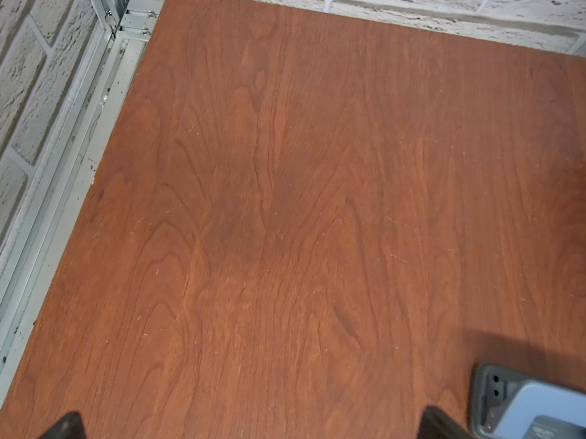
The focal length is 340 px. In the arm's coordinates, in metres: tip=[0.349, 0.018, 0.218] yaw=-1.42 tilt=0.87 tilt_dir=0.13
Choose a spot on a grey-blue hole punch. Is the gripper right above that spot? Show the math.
Grey-blue hole punch: at (530, 415)
Going straight down, the gripper lands at: (252, 395)
Offset right in the picture ≈ 0.206 m
Offset up in the picture ≈ -0.013 m
Picture right, in the arm's axes = (cos(yaw), sin(yaw)) = (cos(-1.42), sin(-1.42)) = (0.150, -0.989)
Picture up, in the arm's axes = (-sin(yaw), cos(yaw)) = (0.989, 0.150)
Move = offset right × picture right + offset up × picture up = 0.206 × (0.150, -0.989) + (-0.013) × (0.989, 0.150) = (0.018, -0.206) m
Target = tip + move = (0.349, 0.018) + (0.018, -0.206) = (0.367, -0.188) m
Distance to move = √(0.018² + (-0.206)²) = 0.207 m
Lined up (within 0.02 m)? 0.207 ≥ 0.02, so no
